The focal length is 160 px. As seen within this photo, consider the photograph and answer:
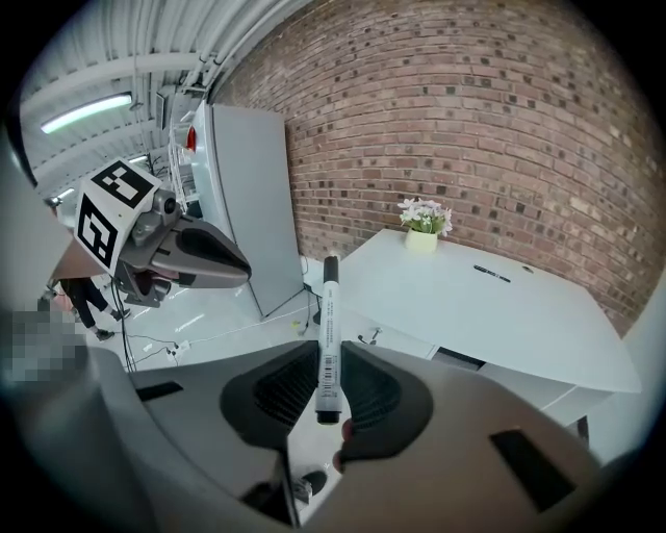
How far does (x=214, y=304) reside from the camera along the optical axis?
1.413m

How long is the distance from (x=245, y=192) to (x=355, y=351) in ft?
3.516

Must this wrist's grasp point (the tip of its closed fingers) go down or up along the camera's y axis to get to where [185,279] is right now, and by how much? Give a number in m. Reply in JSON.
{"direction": "up", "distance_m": 0.038}

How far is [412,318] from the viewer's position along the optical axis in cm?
31.7

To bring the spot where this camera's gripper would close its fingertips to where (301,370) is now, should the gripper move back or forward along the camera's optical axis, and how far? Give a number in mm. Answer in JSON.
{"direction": "back", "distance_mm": 25}

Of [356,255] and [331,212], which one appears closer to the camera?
[356,255]

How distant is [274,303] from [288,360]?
1.369 metres

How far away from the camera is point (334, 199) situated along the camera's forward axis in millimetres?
1013

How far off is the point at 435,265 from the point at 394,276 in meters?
0.178

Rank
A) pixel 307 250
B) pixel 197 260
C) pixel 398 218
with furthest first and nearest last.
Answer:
pixel 307 250
pixel 398 218
pixel 197 260

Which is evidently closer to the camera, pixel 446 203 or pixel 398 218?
pixel 446 203

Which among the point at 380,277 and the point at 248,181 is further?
the point at 248,181

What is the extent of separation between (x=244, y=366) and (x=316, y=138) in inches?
47.34

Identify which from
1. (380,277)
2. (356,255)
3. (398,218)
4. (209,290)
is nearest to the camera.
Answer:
(380,277)

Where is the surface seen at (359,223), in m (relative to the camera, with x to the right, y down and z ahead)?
(0.177, -0.267, 0.981)

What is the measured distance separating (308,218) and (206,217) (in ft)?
2.638

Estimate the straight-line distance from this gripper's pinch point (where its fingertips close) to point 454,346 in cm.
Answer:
30.2

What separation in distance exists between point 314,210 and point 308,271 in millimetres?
585

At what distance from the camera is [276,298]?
133.0cm

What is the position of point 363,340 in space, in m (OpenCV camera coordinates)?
(0.104, 0.250, 0.482)

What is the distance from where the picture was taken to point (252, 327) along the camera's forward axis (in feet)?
3.901

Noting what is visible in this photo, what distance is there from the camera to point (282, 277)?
1.331 metres

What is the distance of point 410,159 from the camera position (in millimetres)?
640

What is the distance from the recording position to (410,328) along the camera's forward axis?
0.968ft

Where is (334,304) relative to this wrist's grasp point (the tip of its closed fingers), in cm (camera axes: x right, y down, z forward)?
(0.9, -2.0, 2.2)

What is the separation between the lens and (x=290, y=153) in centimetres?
105.3

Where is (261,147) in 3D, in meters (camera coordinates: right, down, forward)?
(-0.455, -0.763, 0.830)
